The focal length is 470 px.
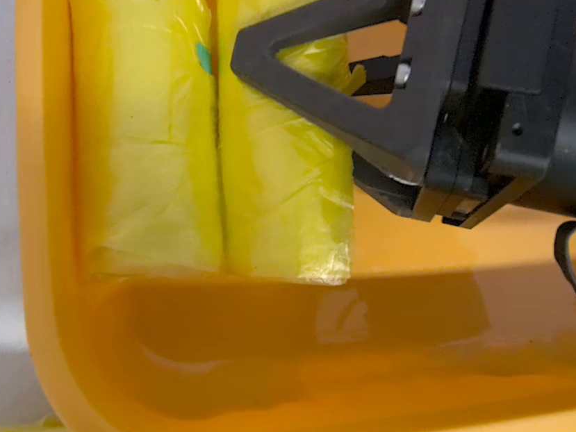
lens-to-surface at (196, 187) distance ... 16.3 cm
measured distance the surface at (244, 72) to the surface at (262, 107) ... 1.3 cm
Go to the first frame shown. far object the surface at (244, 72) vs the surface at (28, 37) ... The surface at (244, 72)
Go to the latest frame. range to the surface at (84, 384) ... 12.7 cm
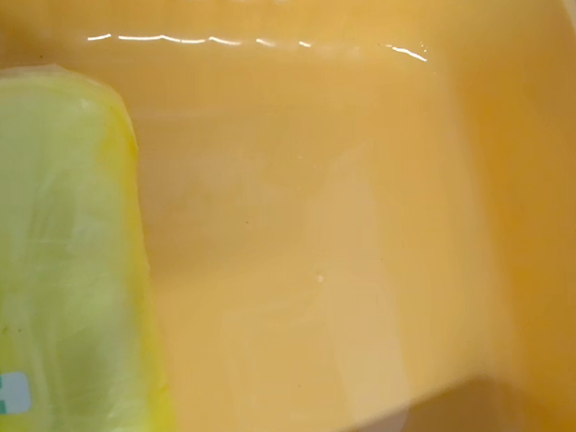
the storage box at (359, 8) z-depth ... 22.0 cm
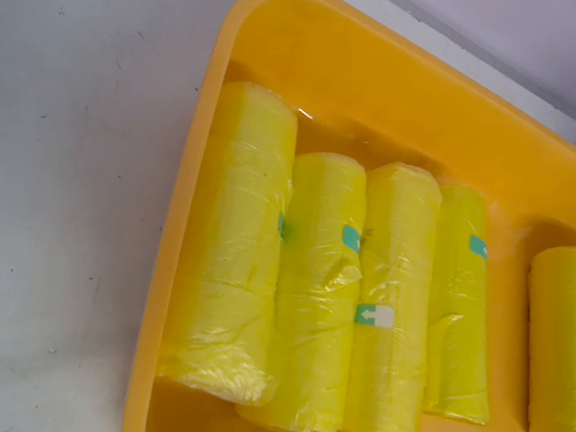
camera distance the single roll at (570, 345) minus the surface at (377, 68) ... 5.6 cm
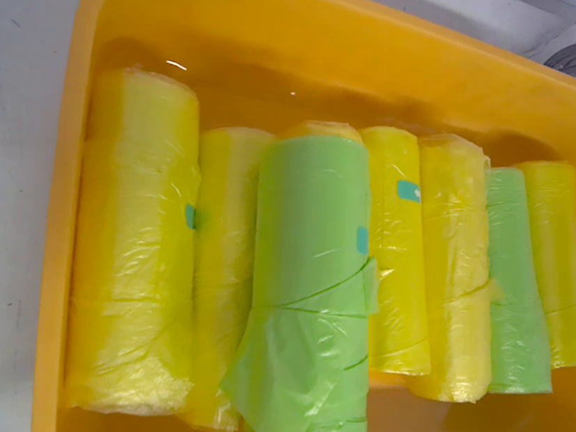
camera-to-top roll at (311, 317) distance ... 17.8 cm
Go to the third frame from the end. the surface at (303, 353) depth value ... 20.0 cm
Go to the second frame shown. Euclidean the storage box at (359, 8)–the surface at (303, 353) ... 14.7 cm
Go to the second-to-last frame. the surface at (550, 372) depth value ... 32.8 cm
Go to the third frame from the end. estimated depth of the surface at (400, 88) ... 24.8 cm
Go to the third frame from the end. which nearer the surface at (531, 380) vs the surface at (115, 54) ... The surface at (115, 54)
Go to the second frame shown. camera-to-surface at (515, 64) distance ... 23.2 cm
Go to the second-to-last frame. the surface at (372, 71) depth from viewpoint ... 27.1 cm
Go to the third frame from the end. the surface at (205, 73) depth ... 20.3 cm
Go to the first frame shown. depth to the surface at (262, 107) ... 17.3 cm
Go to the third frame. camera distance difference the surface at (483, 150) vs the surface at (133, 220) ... 8.6 cm
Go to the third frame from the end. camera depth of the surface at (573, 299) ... 21.6 cm
